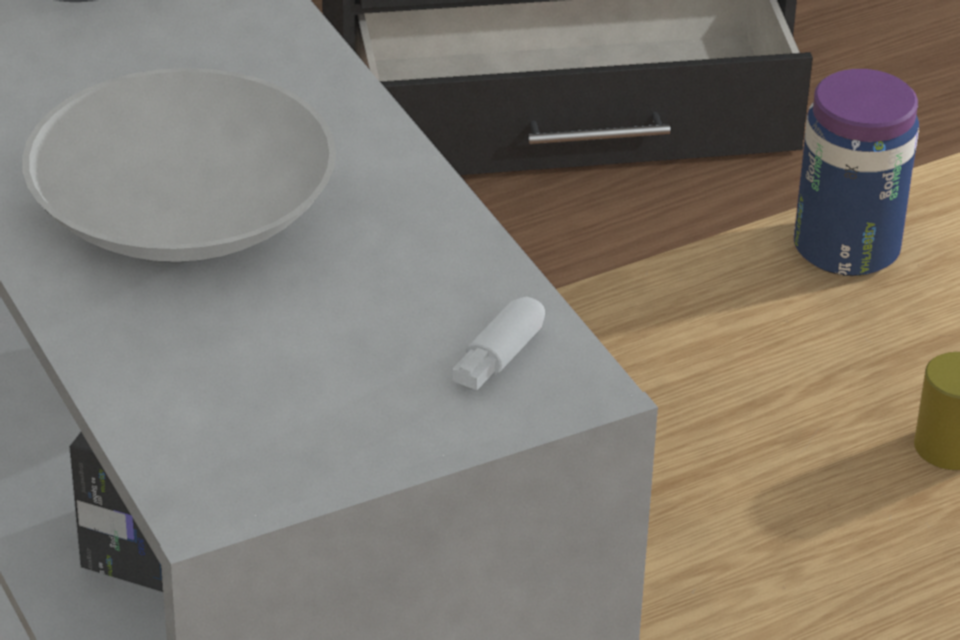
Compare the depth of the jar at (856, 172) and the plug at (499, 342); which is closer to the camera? The plug.
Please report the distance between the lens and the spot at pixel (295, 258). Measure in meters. Approximately 1.21 m.
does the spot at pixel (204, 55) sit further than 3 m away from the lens No.
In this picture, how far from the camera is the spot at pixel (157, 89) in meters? Approximately 1.27 m.
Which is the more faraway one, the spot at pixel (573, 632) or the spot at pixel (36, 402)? The spot at pixel (36, 402).
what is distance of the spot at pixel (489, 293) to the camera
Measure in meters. Approximately 1.19 m.
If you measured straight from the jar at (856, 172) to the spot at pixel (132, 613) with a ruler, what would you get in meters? Approximately 0.73 m.
